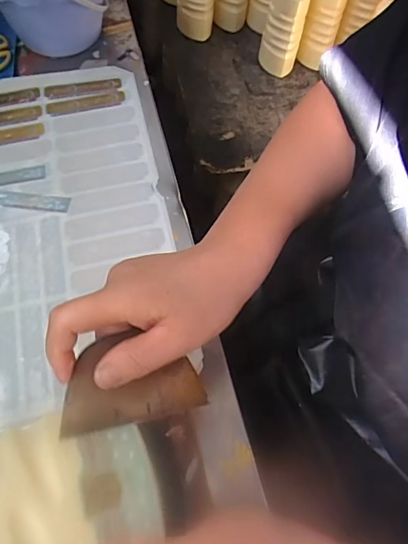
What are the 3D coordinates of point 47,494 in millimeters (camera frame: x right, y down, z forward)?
(-81, 114, 242)

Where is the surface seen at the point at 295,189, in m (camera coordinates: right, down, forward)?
(0.071, -0.065, 0.336)

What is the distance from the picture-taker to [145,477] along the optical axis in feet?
0.86

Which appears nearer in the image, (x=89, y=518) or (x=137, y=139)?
(x=89, y=518)

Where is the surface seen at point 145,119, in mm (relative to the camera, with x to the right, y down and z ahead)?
(-69, -182, 507)

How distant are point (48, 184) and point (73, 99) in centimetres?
12.4

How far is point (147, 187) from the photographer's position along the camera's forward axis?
1.531ft

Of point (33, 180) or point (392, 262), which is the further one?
point (33, 180)

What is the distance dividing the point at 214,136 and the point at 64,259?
488 millimetres

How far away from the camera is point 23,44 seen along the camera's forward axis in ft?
1.79

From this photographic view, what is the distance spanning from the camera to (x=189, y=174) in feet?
3.48

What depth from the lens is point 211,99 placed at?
884 millimetres

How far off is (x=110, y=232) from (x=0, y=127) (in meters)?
0.20

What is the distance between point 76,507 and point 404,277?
221 millimetres

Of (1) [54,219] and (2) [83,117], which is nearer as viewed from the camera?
(1) [54,219]

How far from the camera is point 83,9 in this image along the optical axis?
0.47m

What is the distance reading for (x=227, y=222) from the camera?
0.32 meters

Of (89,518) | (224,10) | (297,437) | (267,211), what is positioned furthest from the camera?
(224,10)

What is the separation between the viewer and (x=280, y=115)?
85.8cm

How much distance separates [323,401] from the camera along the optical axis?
36.8 centimetres

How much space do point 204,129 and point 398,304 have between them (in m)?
0.64

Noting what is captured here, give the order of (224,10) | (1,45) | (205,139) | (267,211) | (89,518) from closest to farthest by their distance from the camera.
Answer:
(89,518) → (267,211) → (1,45) → (205,139) → (224,10)

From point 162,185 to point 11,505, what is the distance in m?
0.32
